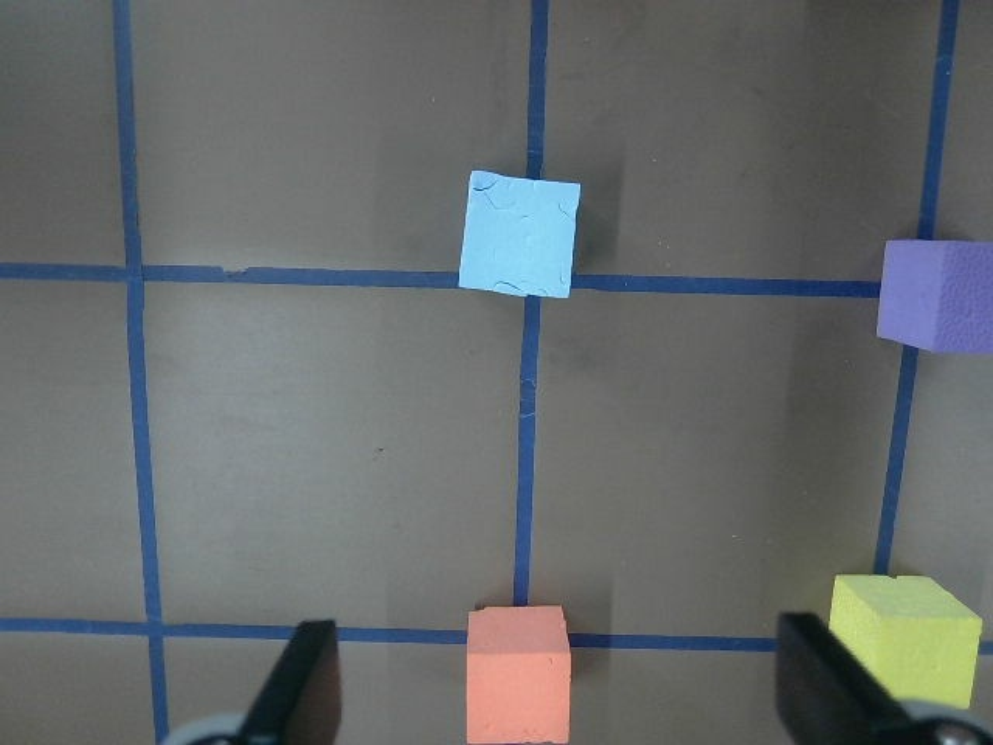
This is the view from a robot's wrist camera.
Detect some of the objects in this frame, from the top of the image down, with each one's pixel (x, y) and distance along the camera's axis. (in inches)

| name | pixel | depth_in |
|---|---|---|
| light blue cube | [518, 233] | 14.9 |
| purple cube | [936, 295] | 15.1 |
| yellow cube | [911, 634] | 16.3 |
| orange cube | [518, 658] | 16.6 |

